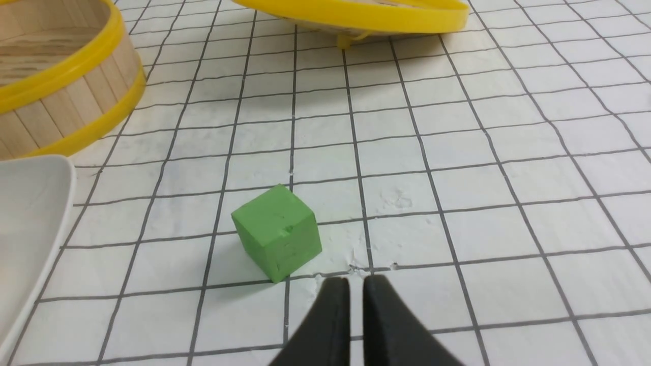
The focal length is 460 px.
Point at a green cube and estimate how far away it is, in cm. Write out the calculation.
Location: (274, 220)
Edges: (256, 198), (302, 265)
Size in the image = sqrt((302 - 256)^2 + (265 - 198)^2) = 81 px
Physical size: about 4.8 cm
Distance = focal length * physical size / size in the image = 460 * 4.8 / 81 = 27.3 cm
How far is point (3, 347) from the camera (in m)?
0.23
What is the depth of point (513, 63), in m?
0.42
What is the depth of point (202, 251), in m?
0.29
